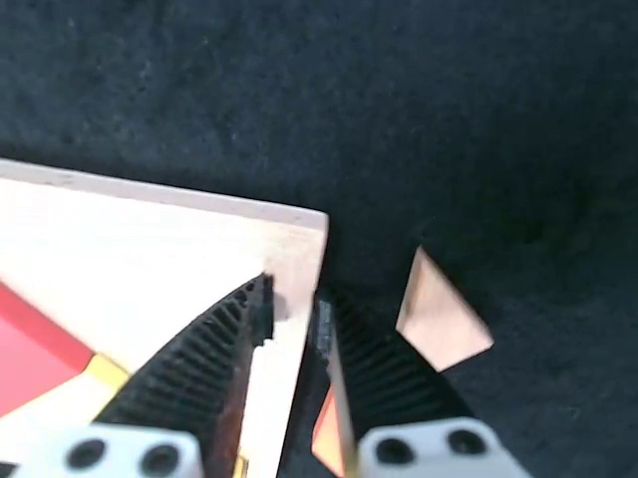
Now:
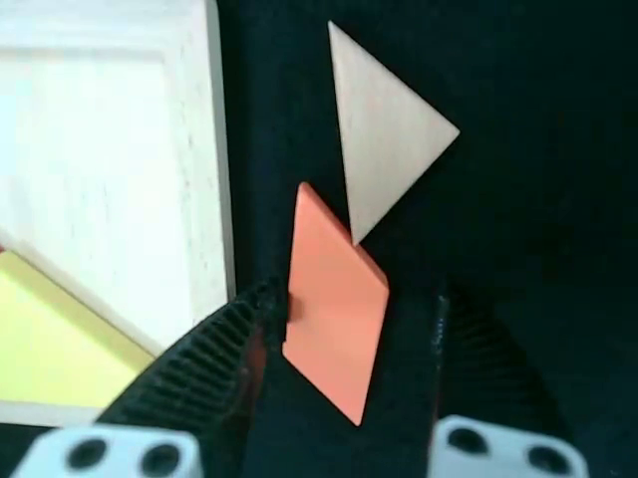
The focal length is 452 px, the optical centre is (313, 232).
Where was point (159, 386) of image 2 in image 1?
on the gripper
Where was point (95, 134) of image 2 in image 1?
[199, 290]
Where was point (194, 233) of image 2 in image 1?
[268, 367]
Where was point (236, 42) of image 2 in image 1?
[334, 247]
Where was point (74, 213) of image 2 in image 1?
[165, 336]
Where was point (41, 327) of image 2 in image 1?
hidden
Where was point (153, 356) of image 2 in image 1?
hidden
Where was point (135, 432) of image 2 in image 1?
on the gripper
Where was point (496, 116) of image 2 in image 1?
[524, 318]
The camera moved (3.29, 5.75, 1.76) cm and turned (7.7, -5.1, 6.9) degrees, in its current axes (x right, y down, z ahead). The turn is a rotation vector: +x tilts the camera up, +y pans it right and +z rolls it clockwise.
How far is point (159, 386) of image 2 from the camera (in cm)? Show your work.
In image 1: it moves with the camera, so can't triangulate
Depth: about 8.8 cm
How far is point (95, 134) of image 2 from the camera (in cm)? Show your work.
In image 1: (199, 290)
Lens distortion: small
Without the rotation = (199, 290) rotated by (-7.7, 5.1, -6.9) degrees = (250, 363)
Parallax in y = 363 - 134 = 229 px
Pixels from centre = 363 - 232 = 131 px
Depth = (focal length * move down - pixels from centre * move ahead) / parallax = (452 * 5.75 - 131 * 1.76) / 229 = (2599 - 230.56) / 229 = 2368.44 / 229 = 10.3 cm
